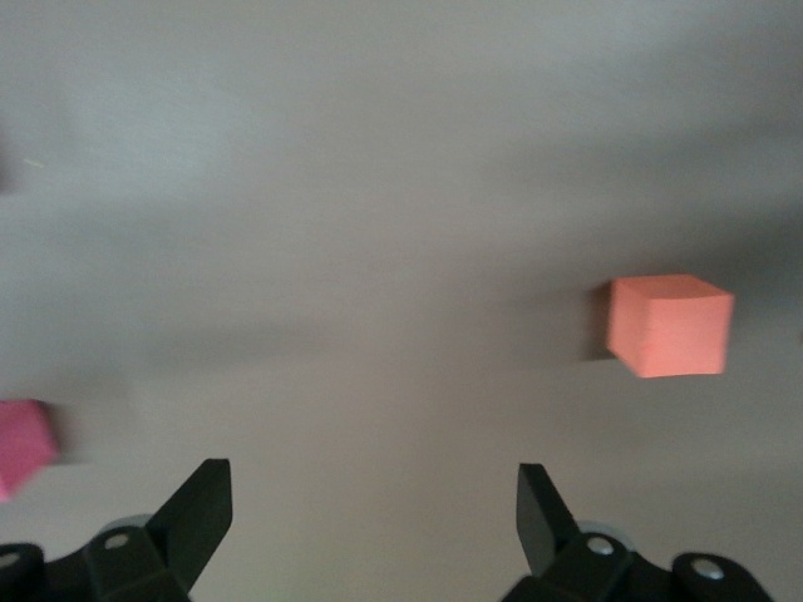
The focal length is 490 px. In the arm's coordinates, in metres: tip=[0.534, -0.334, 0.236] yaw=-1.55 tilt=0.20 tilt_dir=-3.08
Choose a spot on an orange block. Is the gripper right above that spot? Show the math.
Orange block: at (670, 320)
Where the gripper would land: (389, 299)
Error right in the picture ~ 0.197 m
Error up in the picture ~ -0.001 m
Picture right, in the arm's axes = (cos(yaw), sin(yaw)) = (cos(-1.55), sin(-1.55)) = (0.021, -1.000)
Picture up, in the arm's axes = (-sin(yaw), cos(yaw)) = (1.000, 0.021)
Move = error right * picture right + error up * picture up = 0.197 * (0.021, -1.000) + (-0.001) * (1.000, 0.021) = (0.003, -0.197) m
Target = tip + move = (0.534, -0.334) + (0.003, -0.197) = (0.537, -0.531) m
Distance to move = sqrt(0.003**2 + (-0.197)**2) = 0.197 m
Lined up (within 0.02 m)? 0.197 >= 0.02, so no
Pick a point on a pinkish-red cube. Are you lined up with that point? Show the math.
Pinkish-red cube: at (26, 438)
Where the gripper would land: (389, 299)
Error right in the picture ~ -0.314 m
Error up in the picture ~ -0.113 m
Picture right, in the arm's axes = (cos(yaw), sin(yaw)) = (cos(-1.55), sin(-1.55)) = (0.021, -1.000)
Picture up, in the arm's axes = (-sin(yaw), cos(yaw)) = (1.000, 0.021)
Move = error right * picture right + error up * picture up = -0.314 * (0.021, -1.000) + (-0.113) * (1.000, 0.021) = (-0.120, 0.312) m
Target = tip + move = (0.534, -0.334) + (-0.120, 0.312) = (0.414, -0.022) m
Distance to move = sqrt((-0.120)**2 + 0.312**2) = 0.334 m
Lined up (within 0.02 m)? 0.334 >= 0.02, so no
